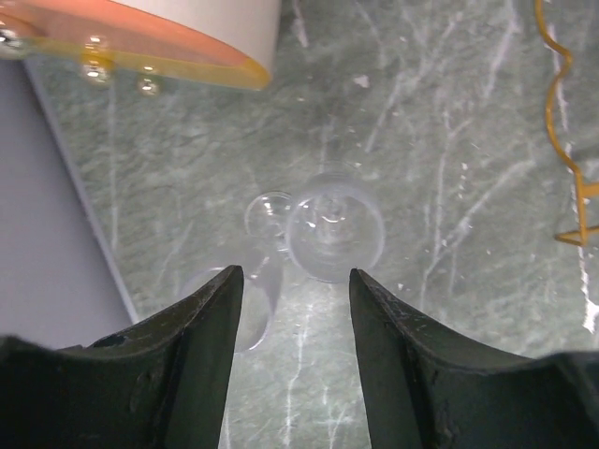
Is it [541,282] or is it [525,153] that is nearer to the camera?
[525,153]

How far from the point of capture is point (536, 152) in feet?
1.198

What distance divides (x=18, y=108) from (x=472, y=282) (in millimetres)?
530

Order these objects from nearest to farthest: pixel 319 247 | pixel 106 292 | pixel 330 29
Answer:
pixel 319 247 → pixel 330 29 → pixel 106 292

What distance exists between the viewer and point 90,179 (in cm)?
40.8

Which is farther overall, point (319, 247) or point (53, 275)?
point (53, 275)

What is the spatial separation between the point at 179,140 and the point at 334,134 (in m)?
0.165

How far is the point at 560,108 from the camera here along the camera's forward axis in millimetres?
354

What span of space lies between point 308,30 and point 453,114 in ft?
0.542

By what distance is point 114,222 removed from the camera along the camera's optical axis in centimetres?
41.8

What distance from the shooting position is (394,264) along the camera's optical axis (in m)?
0.404

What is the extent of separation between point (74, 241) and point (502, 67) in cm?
49.4

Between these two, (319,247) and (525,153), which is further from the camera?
(525,153)

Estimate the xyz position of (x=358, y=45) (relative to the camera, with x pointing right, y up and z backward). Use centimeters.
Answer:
(5.9, 17.7, -35.4)

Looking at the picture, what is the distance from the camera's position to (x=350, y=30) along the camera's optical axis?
0.352m

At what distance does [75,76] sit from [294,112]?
23.5cm

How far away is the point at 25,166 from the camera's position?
38.3cm

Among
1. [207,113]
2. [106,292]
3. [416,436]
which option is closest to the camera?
[416,436]

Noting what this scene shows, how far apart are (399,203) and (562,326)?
0.772ft

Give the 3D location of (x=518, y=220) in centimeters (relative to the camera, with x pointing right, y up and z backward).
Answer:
(23.2, 0.7, -38.2)

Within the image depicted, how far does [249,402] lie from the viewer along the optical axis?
46.3 cm

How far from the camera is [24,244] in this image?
36.0cm

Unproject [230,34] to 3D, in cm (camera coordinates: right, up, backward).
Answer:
(-3.4, 9.6, -18.1)
